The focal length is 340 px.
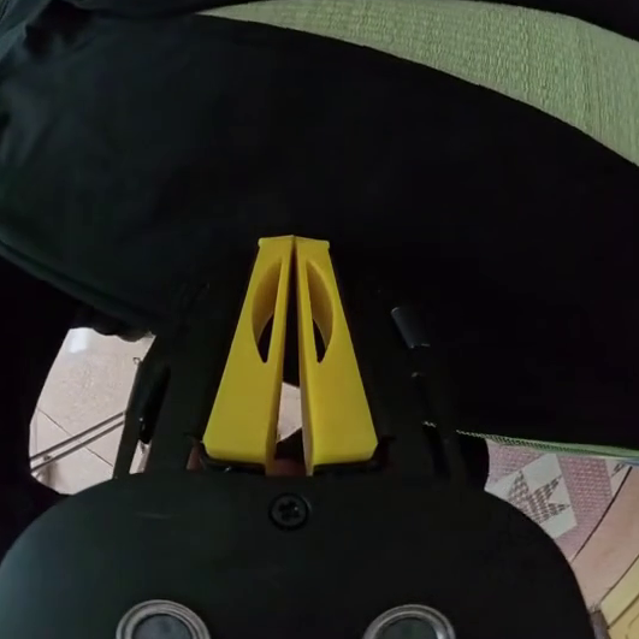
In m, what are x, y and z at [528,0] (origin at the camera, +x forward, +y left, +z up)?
(0.184, -0.206, 0.277)

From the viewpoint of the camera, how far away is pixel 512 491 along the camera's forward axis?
0.96 m

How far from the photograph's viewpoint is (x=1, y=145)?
28.9cm

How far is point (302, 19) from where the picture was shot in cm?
22.4

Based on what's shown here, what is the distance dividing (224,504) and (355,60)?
0.29 m

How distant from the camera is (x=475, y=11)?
19.8cm

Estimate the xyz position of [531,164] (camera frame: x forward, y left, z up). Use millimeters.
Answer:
(206, -161, 107)

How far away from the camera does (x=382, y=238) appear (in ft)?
0.76

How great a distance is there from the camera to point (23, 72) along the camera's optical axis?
0.26 m

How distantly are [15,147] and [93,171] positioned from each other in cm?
18.2

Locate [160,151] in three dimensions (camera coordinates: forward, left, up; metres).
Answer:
(0.254, 0.142, 0.146)

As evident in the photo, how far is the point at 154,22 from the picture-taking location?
0.795 feet

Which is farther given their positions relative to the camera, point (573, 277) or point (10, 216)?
point (10, 216)

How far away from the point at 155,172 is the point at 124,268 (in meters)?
0.09

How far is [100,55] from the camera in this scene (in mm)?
254

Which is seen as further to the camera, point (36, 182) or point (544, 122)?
point (36, 182)

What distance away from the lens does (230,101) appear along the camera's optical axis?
240 millimetres

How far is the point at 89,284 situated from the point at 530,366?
379mm

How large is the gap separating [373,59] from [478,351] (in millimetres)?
239

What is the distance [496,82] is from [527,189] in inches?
3.64
